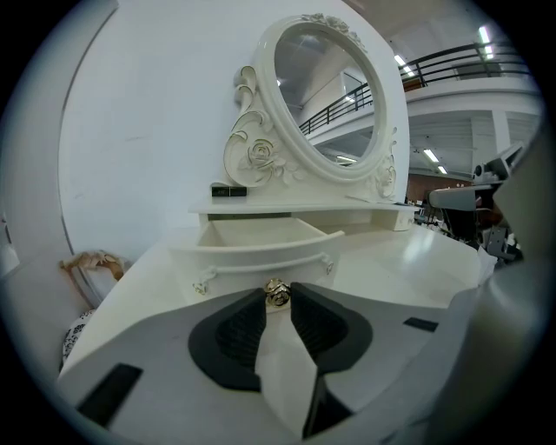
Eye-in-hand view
The vector from the surface at column 268, row 201 to the gold knob located at column 278, row 293 has a length of 24.6 centimeters.
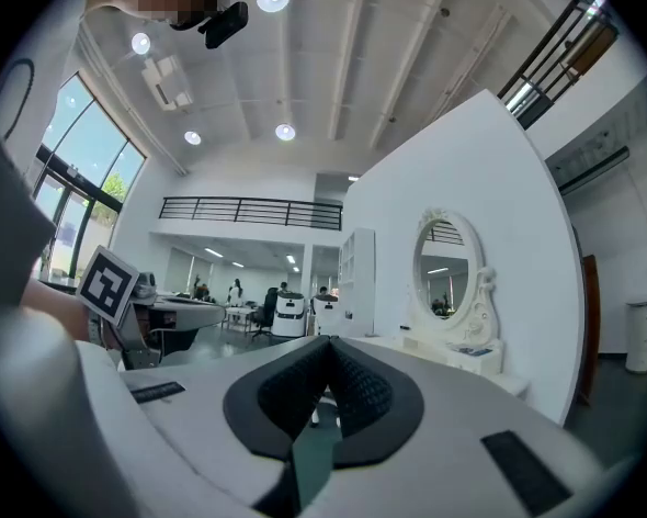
The vector from the surface at column 291, row 331 to the surface at column 224, row 237 has a length of 317.8 centimeters.
